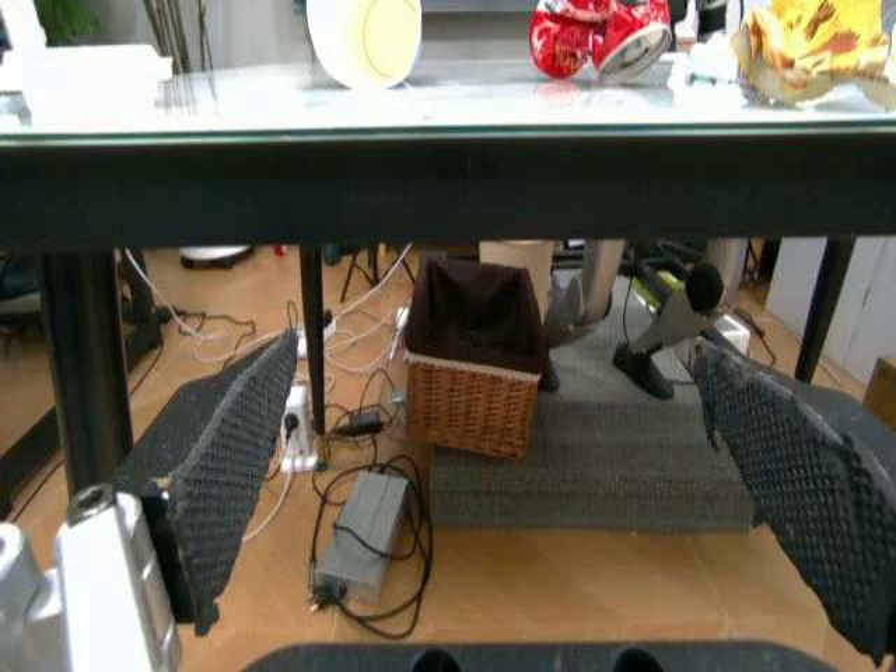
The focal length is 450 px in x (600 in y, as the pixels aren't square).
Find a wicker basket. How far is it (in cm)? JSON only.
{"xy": [465, 406], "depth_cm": 102.5}
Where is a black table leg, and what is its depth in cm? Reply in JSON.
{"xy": [79, 283], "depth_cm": 30.0}
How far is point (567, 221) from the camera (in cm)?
22.3
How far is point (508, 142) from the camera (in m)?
0.21
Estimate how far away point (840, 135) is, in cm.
20.4
